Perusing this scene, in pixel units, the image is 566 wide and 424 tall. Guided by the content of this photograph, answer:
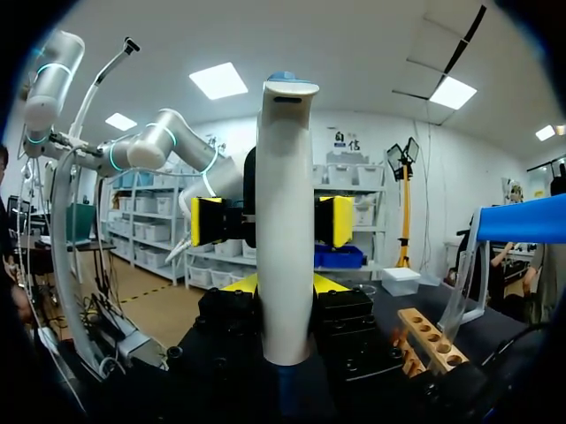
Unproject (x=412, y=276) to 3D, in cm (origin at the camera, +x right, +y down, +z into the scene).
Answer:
(40.8, 22.4, 47.6)

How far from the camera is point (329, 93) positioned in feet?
6.79

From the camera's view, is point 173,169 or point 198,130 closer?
point 173,169

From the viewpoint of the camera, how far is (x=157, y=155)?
419mm

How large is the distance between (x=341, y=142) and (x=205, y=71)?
78.78 inches

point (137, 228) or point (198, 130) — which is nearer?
point (137, 228)

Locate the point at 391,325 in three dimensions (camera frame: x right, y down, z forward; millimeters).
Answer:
(238, 270, 313)

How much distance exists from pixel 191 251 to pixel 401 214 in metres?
2.78

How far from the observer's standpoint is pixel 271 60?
1.53m

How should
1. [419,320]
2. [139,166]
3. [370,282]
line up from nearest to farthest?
[419,320]
[139,166]
[370,282]

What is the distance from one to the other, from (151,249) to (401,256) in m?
3.52

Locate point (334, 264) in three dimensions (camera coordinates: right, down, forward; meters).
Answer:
(0.469, 0.564, 1.735)

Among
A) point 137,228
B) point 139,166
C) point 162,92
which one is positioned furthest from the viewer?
point 137,228

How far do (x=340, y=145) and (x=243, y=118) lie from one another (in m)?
1.58

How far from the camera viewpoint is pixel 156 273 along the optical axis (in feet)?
7.16

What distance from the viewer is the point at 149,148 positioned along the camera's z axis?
39.5 centimetres

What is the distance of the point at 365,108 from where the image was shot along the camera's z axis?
2277 millimetres

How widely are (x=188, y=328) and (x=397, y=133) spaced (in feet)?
11.38

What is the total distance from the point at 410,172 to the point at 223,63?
93.81 inches

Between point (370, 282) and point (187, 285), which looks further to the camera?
point (187, 285)

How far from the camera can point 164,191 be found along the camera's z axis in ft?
8.57

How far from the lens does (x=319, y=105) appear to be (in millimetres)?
2375

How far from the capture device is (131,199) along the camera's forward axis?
8.226 ft
